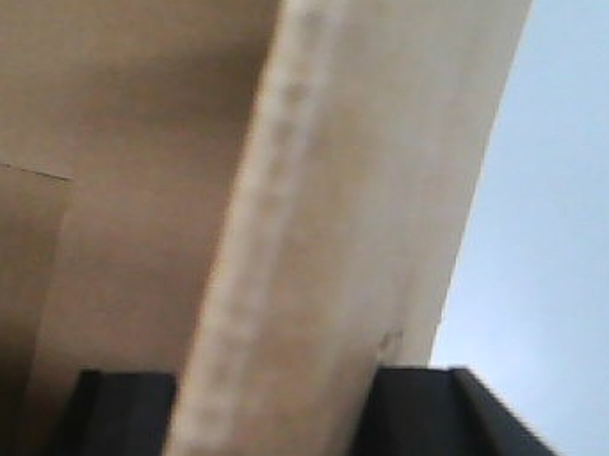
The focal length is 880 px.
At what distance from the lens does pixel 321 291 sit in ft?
0.249

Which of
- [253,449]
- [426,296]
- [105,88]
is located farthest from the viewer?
[105,88]

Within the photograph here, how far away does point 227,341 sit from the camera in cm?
6.7

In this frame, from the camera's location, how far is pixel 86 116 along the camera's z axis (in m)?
0.334

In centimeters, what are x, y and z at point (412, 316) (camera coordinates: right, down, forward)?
(1.8, 1.5, 15.1)

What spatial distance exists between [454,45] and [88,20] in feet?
0.797

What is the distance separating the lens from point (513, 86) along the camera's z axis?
1.400 feet

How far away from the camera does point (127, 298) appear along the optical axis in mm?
337

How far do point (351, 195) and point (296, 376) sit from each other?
17mm

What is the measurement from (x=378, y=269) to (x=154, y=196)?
24.0 cm

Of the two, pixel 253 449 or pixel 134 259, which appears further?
pixel 134 259

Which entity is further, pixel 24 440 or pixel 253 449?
pixel 24 440

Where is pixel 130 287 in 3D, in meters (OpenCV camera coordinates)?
(-0.066, 0.023, 0.336)

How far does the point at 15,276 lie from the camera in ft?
1.138

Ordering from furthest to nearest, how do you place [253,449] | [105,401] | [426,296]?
[426,296] → [105,401] → [253,449]

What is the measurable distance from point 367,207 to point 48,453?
4.2 centimetres

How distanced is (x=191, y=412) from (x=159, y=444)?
28mm

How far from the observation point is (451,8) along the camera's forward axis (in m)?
0.107

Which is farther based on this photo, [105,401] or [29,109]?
[29,109]

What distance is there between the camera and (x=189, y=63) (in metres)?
0.324

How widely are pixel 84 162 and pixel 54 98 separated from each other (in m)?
0.028

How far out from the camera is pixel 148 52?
327 mm

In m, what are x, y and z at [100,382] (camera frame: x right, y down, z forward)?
(-0.024, 0.018, 0.105)
